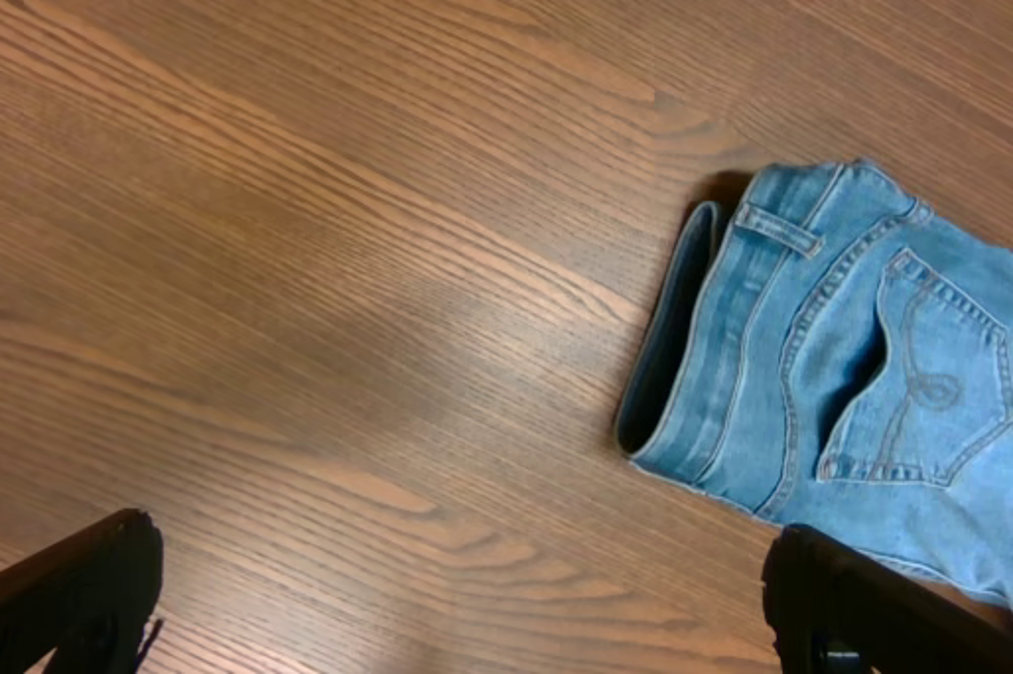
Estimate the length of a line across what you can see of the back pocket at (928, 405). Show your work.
True span ≈ 12.1 cm
Edge pixels: (903, 482), (966, 295)
Span in the image = √((966 − 903)² + (482 − 295)²) = 197 px
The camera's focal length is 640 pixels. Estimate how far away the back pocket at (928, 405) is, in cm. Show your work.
Distance = focal length × true span ÷ span in the image = 640 × 12.1 ÷ 197 = 39.3 cm
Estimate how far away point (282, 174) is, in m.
0.370
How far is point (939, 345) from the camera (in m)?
0.391
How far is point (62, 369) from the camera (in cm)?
36.1
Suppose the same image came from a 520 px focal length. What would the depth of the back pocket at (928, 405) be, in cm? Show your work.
Distance = focal length × true span ÷ span in the image = 520 × 12.1 ÷ 197 = 31.9 cm
